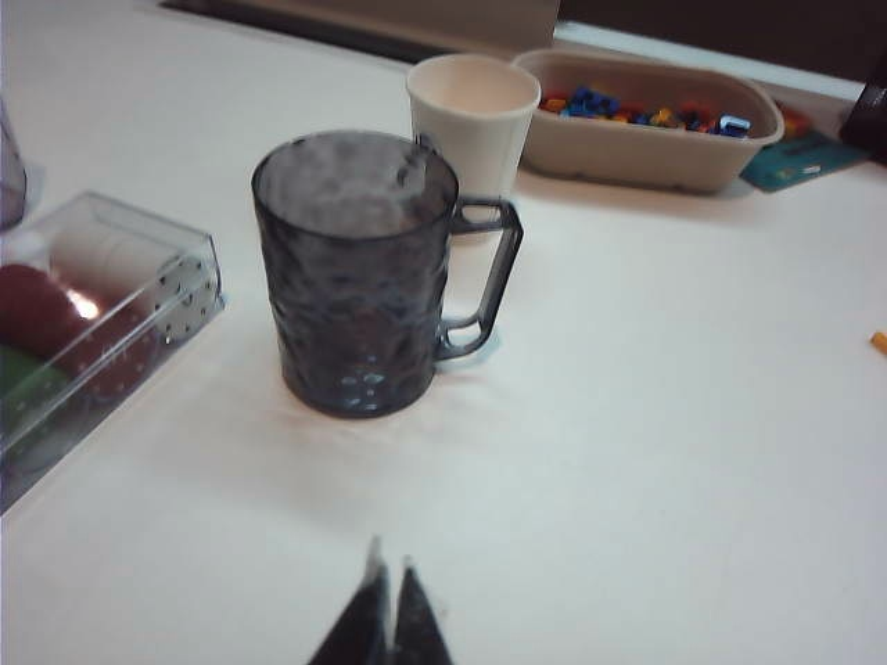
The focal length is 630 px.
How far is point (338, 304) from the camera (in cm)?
23.0
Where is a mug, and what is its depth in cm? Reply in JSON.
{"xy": [363, 277], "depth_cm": 22.2}
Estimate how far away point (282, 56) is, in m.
0.553
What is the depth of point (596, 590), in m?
0.232
